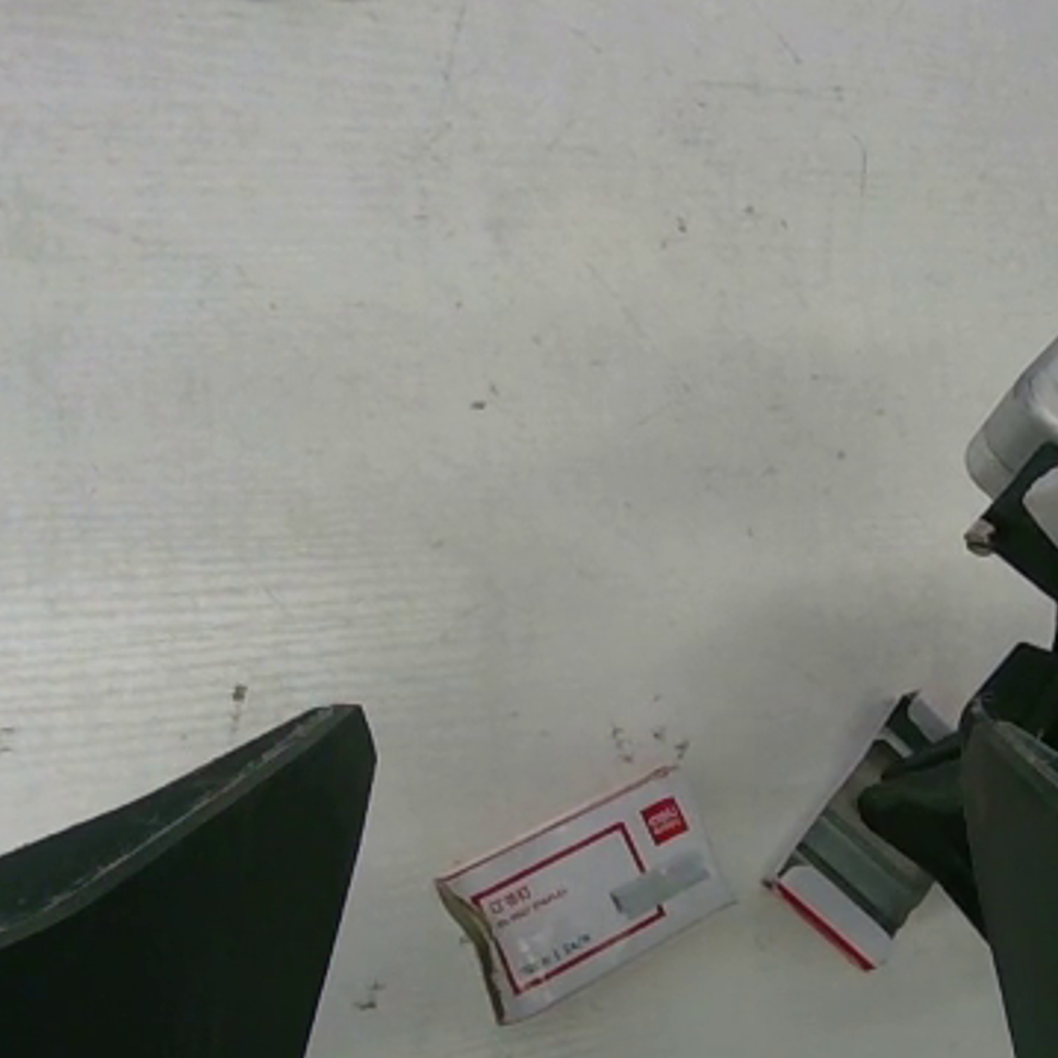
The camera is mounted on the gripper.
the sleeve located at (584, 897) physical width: 3.9cm
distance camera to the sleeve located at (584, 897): 29.0cm
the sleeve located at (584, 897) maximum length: 6.3cm
